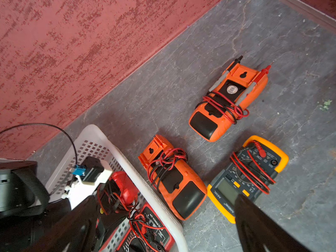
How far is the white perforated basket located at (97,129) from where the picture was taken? 34.0 centimetres, roughly.
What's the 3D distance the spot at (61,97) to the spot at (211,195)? The distance is about 56.5 centimetres.
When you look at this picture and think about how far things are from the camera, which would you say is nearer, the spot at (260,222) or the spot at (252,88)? The spot at (260,222) is closest.
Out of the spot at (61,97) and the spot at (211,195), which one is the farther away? The more distant is the spot at (61,97).
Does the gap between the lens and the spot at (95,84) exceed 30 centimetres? yes
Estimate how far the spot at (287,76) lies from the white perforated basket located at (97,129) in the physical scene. I get 43.7 centimetres.
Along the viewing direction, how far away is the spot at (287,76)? The camera is 29.9 centimetres from the spot at (287,76).
